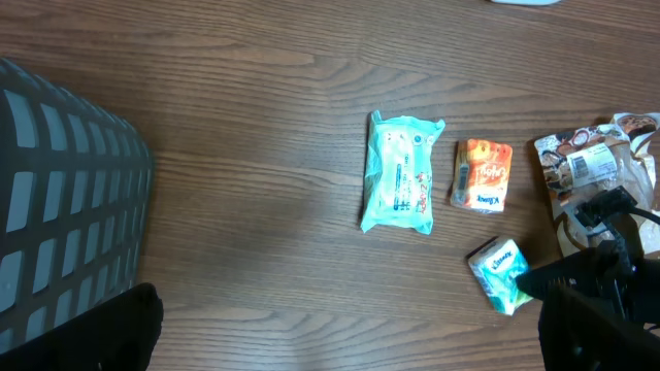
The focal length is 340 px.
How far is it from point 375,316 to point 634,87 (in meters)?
0.419

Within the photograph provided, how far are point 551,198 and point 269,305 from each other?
350 mm

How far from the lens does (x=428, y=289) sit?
39.2cm

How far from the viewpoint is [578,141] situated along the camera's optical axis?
1.218ft

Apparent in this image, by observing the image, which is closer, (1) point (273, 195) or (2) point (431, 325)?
(1) point (273, 195)

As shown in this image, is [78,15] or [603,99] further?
[603,99]

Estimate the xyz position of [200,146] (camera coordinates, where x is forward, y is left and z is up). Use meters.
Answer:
(0.354, 0.138, 0.042)

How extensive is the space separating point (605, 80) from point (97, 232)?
0.541m

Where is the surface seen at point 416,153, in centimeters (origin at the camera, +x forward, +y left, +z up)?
(35.4, -9.0, 3.5)

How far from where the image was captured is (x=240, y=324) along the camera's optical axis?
371 millimetres

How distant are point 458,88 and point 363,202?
0.170 meters

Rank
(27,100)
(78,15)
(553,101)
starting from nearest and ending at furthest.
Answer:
(27,100), (78,15), (553,101)

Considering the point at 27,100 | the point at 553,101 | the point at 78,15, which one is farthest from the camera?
the point at 553,101

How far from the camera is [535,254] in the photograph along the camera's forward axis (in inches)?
15.89

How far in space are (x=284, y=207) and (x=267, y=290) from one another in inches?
3.70

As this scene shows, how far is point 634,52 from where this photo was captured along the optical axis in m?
0.401

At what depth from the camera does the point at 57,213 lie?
17.0cm

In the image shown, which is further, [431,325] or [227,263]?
[431,325]

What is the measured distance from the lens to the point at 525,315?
0.408 meters

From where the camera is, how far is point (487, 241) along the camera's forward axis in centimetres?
39.6

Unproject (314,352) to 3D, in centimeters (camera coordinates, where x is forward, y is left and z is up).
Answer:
(38.2, 2.0, -19.1)

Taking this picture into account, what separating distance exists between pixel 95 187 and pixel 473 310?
401 mm

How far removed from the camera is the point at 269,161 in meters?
0.363
